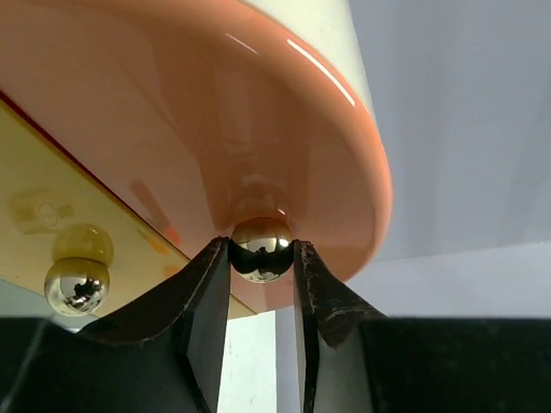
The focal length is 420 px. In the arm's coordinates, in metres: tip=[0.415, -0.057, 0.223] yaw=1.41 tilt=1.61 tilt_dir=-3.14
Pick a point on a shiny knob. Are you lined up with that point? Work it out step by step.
Shiny knob: pixel (259, 251)
Going straight down, the gripper lands at: (123, 272)
Gap right in the image ≈ -0.007 m (as if seen from straight overhead; perspective puts the point's pixel right of the landing spot)
Gap up in the image ≈ -0.008 m (as if seen from straight overhead; perspective puts the point's pixel above the landing spot)
Image right, in the arm's axes = (cos(yaw), sin(yaw)) = (cos(1.41), sin(1.41)) = (0.160, 0.987)
Image up, in the arm's axes = (-sin(yaw), cos(yaw)) = (-0.987, 0.160)
Move = gap right × image right + gap up × image up = -0.007 × (0.160, 0.987) + (-0.008) × (-0.987, 0.160) = (0.007, -0.008) m
Target = tip + move = (0.415, -0.057) + (0.007, -0.008) = (0.422, -0.065) m
Distance to move = √(0.007² + (-0.008)²) = 0.011 m
Lined up (within 0.02 m)? 0.011 < 0.02, so yes
